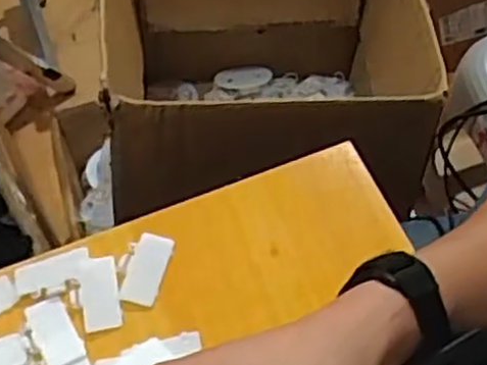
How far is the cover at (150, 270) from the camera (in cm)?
50.2
